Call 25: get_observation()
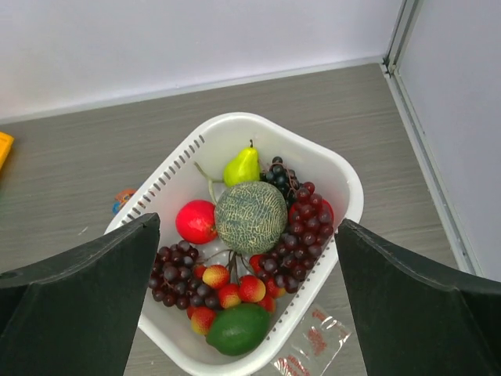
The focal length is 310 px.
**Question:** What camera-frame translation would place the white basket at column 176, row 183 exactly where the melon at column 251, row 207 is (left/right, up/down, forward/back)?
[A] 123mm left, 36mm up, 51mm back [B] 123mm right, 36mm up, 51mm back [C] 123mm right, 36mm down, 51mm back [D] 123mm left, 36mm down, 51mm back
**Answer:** [C]

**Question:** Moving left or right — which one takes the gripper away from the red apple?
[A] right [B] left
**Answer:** [A]

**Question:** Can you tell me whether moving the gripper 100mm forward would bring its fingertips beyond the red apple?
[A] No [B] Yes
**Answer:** [A]

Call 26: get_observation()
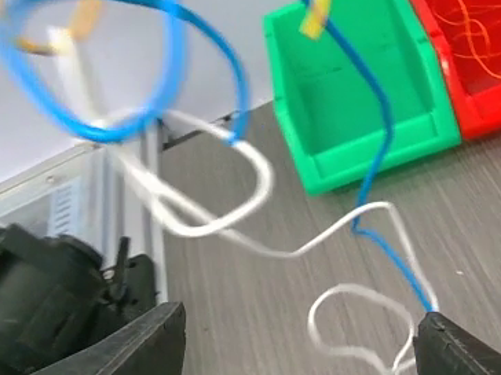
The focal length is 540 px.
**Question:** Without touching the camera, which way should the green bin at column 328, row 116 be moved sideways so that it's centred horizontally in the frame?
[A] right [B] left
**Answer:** [B]

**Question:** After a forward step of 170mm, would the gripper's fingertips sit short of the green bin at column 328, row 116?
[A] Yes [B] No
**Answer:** [A]

